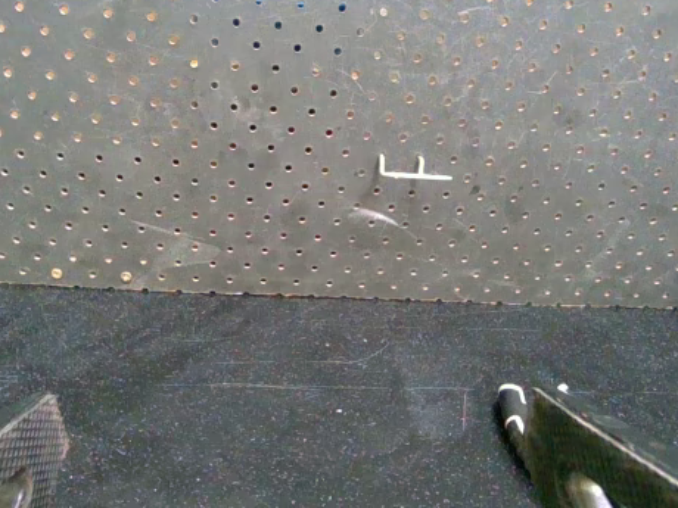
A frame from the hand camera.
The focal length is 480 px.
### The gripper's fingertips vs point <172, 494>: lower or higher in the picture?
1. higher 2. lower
1. higher

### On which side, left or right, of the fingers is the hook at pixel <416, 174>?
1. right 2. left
1. right

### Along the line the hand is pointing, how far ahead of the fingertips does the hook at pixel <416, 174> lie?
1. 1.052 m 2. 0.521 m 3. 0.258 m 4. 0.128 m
3. 0.258 m

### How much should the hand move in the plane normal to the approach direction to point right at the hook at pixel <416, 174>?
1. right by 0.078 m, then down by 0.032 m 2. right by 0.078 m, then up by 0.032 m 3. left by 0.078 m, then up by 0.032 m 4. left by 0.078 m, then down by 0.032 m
1. right by 0.078 m, then down by 0.032 m

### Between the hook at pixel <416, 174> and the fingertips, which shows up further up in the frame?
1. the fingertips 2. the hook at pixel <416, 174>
2. the hook at pixel <416, 174>

